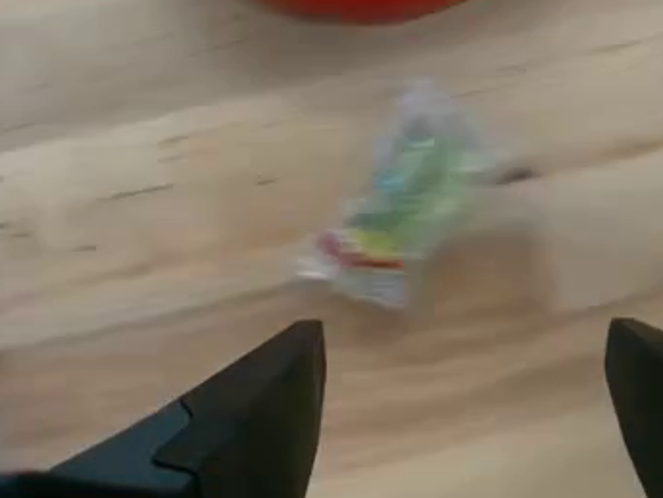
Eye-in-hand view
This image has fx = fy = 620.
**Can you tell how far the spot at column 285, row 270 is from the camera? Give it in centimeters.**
19.9

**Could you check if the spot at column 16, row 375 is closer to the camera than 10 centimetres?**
nope

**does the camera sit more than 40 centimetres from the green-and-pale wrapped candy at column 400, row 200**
nope

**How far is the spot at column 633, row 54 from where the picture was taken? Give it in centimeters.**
18.9

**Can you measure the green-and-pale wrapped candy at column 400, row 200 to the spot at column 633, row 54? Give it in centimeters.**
8.9

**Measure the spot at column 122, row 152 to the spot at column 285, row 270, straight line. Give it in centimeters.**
6.1

